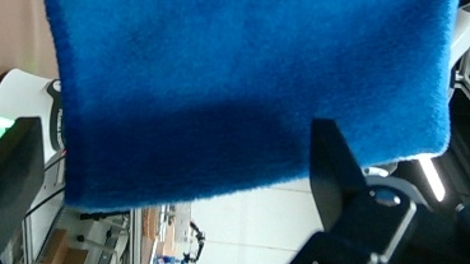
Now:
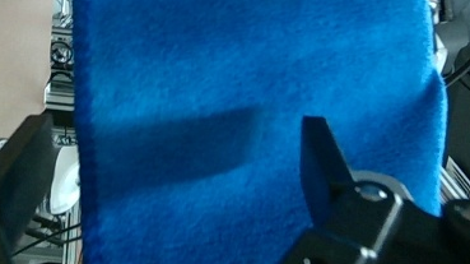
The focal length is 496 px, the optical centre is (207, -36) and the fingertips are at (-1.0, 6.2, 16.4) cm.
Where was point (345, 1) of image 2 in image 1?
out of view
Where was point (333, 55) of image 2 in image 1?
out of view
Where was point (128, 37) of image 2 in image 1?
out of view
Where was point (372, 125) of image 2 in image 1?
[369, 17]
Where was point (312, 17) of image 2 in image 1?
out of view
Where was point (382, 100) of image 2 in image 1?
out of view
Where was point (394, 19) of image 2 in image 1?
out of view
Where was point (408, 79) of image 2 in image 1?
out of view
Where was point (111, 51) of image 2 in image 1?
out of view
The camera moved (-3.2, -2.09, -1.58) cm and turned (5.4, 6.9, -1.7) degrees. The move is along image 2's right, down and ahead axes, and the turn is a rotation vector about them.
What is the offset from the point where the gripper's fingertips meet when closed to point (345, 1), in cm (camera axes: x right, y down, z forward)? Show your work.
In image 1: out of view, so can't triangulate
Estimated depth ~ 16.8 cm
Right of the camera = (x - centre x) * depth / focal length = (345 - 207) * 16.8 / 496 = 4.7 cm
Down from the camera = (y - centre y) * depth / focal length = (1 - (-36)) * 16.8 / 496 = 1.3 cm
From the fingertips = (right, down, depth) - fingertips = (4.7, 1.3, 16.8) - (-1.0, 6.2, 16.4) = (5.7, -4.9, 0.4) cm
Between the fingers? no
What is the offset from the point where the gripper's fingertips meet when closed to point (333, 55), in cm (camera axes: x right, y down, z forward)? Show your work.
In image 1: out of view, so can't triangulate
Estimated depth ~ 16.5 cm
Right of the camera = (x - centre x) * depth / focal length = (333 - 207) * 16.5 / 496 = 4.2 cm
Down from the camera = (y - centre y) * depth / focal length = (55 - (-36)) * 16.5 / 496 = 3.0 cm
From the fingertips = (right, down, depth) - fingertips = (4.2, 3.0, 16.5) - (-1.0, 6.2, 16.4) = (5.2, -3.2, 0.1) cm
Between the fingers? no
